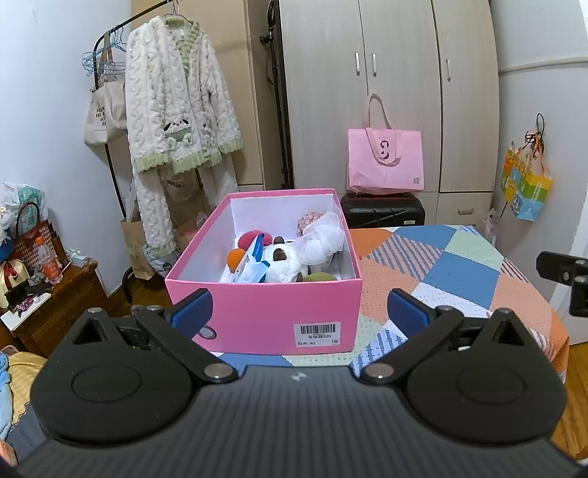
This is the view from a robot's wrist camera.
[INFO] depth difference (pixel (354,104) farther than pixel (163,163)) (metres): 0.25
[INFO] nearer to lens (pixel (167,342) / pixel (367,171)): pixel (167,342)
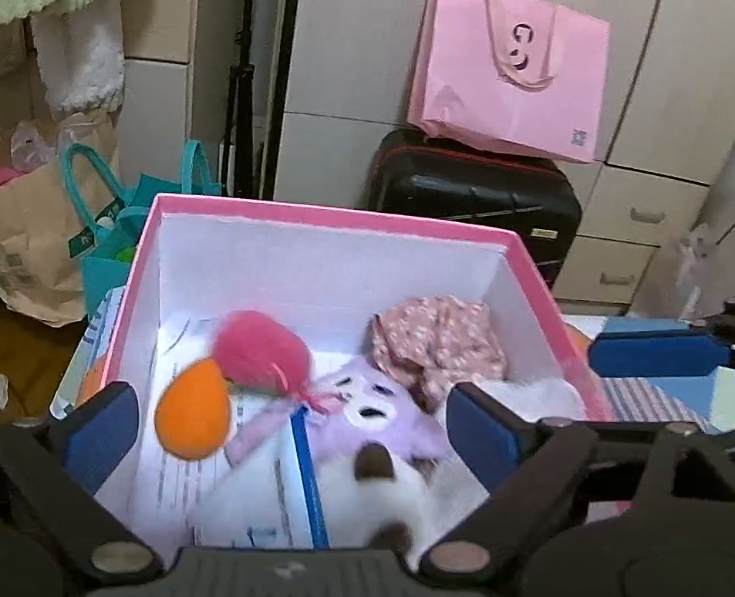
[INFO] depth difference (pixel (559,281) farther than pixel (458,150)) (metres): 0.40
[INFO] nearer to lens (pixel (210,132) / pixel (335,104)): pixel (335,104)
